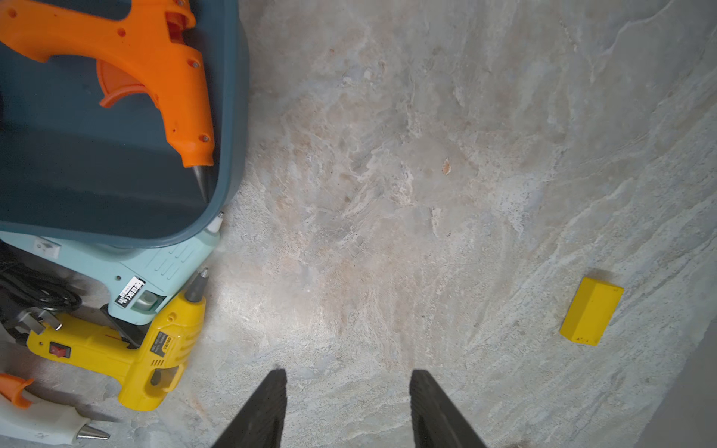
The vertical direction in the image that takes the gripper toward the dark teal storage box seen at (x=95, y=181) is up.
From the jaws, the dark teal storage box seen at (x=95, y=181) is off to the left as seen in the photo.
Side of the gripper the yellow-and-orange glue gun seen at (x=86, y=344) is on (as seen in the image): left
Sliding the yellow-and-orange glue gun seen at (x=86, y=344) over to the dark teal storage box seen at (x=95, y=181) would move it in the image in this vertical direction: up.
